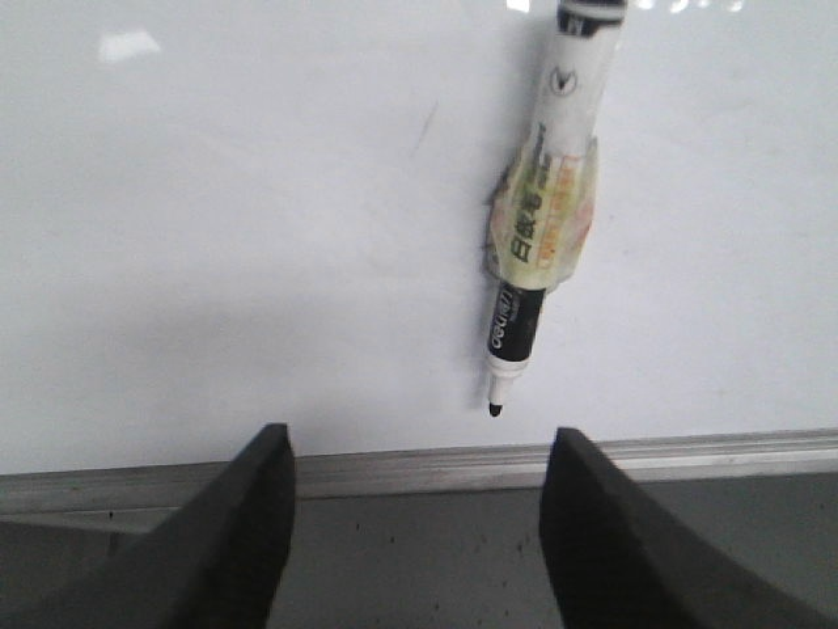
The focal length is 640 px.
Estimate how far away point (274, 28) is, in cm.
17.4
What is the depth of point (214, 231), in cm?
20.6
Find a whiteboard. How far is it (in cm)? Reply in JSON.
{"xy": [245, 186], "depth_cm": 19.8}
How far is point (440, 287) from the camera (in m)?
0.21
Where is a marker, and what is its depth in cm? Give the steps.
Pixel: (542, 212)
Edge pixels: (496, 195), (591, 215)
Apparent size = sqrt((591 - 496)^2 + (215 - 195)^2) = 97 px
Physical size: about 2.7 cm
Distance = focal length * physical size / apparent size = 640 * 2.7 / 97 = 17.8 cm
